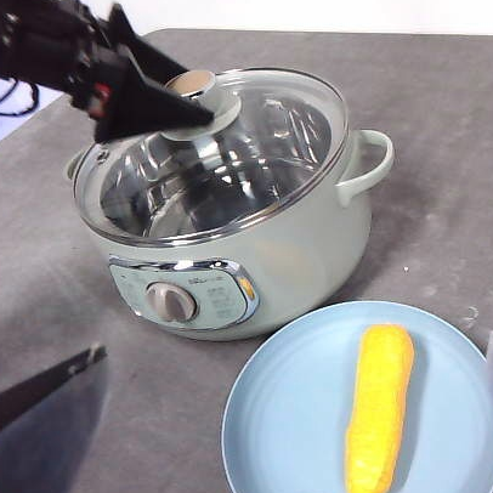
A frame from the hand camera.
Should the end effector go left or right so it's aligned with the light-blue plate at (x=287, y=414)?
left

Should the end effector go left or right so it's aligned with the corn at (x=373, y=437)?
right

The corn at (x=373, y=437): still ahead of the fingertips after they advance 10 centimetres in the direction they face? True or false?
True

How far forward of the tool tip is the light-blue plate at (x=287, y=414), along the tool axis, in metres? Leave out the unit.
0.229

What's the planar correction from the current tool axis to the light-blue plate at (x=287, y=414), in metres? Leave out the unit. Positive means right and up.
-0.012, -0.192

